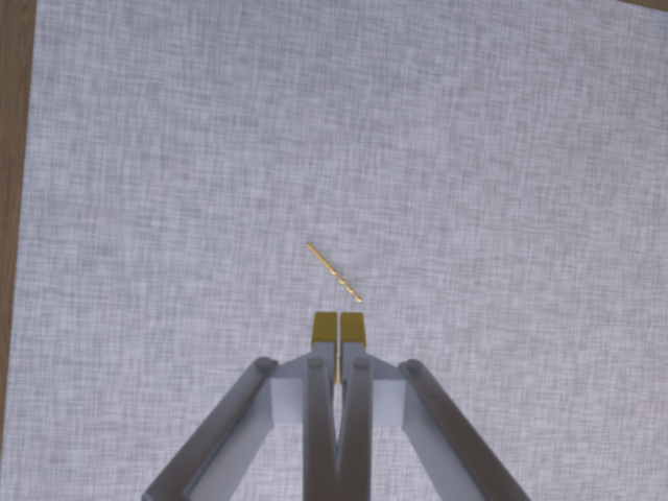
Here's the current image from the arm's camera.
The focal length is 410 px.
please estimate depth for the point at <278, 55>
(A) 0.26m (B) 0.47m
(A)
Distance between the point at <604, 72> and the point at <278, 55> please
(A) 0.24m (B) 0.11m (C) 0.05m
(A)
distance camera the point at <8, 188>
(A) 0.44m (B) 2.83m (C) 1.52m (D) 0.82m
(D)
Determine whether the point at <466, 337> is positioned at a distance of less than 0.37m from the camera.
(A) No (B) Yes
(B)
